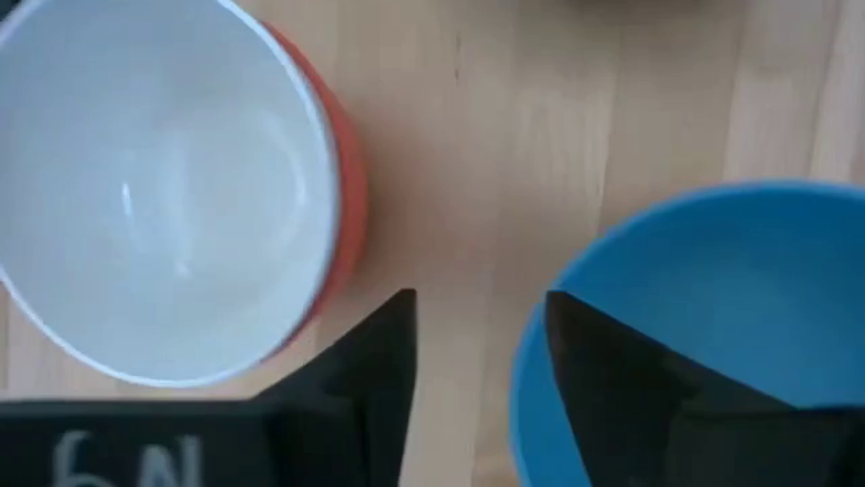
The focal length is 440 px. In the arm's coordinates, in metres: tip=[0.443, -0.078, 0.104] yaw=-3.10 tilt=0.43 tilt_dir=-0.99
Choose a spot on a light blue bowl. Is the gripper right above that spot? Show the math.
Light blue bowl: at (727, 272)
Spot straight below the gripper: (503, 280)
Error right in the picture ≈ 0.094 m
Error up in the picture ≈ 0.006 m
Picture right, in the arm's axes = (cos(yaw), sin(yaw)) = (cos(-3.10), sin(-3.10)) = (-0.999, -0.042)
Picture up, in the arm's axes = (-sin(yaw), cos(yaw)) = (0.042, -0.999)
Move = error right · picture right + error up · picture up = 0.094 · (-0.999, -0.042) + 0.006 · (0.042, -0.999) = (-0.094, -0.010) m
New position = tip + move = (0.443, -0.078) + (-0.094, -0.010) = (0.349, -0.088) m
Length of the move = √((-0.094)² + (-0.010)²) = 0.095 m
Lined up (within 0.02 m)? 0.095 ≥ 0.02, so no
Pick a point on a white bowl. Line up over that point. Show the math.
White bowl: at (169, 176)
Spot straight below the gripper: (503, 280)
Error right in the picture ≈ -0.155 m
Error up in the picture ≈ 0.050 m
Picture right, in the arm's axes = (cos(yaw), sin(yaw)) = (cos(-3.10), sin(-3.10)) = (-0.999, -0.042)
Picture up, in the arm's axes = (-sin(yaw), cos(yaw)) = (0.042, -0.999)
Move = error right · picture right + error up · picture up = -0.155 · (-0.999, -0.042) + 0.050 · (0.042, -0.999) = (0.157, -0.043) m
New position = tip + move = (0.443, -0.078) + (0.157, -0.043) = (0.600, -0.121) m
Length of the move = √(0.157² + (-0.043)²) = 0.163 m
Lined up before the move (within 0.02 m)? 0.163 ≥ 0.02, so no
